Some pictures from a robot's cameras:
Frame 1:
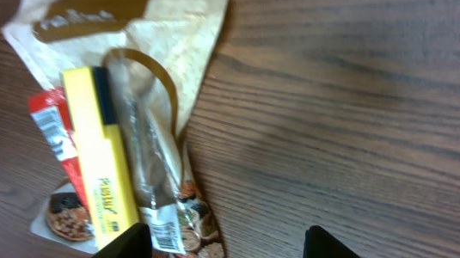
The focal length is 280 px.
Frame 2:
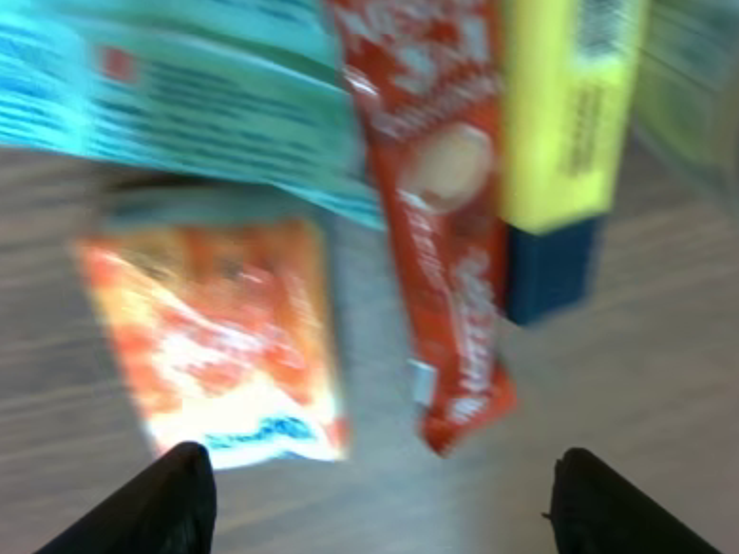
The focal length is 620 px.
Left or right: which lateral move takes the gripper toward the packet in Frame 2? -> left
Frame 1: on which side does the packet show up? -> left
